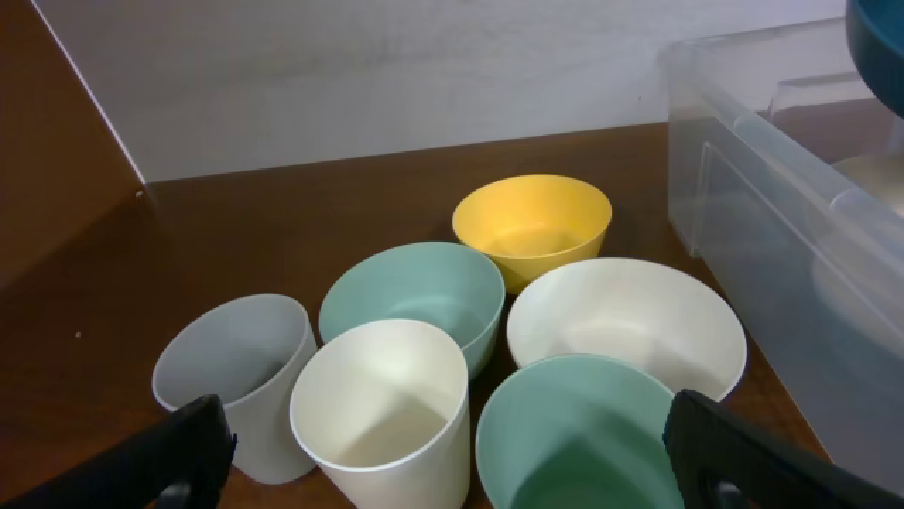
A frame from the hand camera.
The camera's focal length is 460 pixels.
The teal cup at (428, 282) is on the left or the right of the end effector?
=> left
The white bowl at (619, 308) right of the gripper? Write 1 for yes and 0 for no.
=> 1
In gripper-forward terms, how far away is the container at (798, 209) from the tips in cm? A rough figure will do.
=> ~12 cm
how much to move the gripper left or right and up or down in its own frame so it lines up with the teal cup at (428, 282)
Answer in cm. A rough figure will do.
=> 2 cm to the left, 10 cm down
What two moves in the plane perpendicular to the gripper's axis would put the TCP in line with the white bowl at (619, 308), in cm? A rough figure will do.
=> 11 cm to the right, 9 cm down
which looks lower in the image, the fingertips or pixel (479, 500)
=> pixel (479, 500)
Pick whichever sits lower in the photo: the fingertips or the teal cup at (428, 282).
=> the fingertips
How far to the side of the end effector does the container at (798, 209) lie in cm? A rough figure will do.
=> 15 cm to the right
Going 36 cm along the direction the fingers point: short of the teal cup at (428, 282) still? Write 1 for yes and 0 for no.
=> 0
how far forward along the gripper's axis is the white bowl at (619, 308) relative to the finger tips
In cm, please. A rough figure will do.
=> ~18 cm
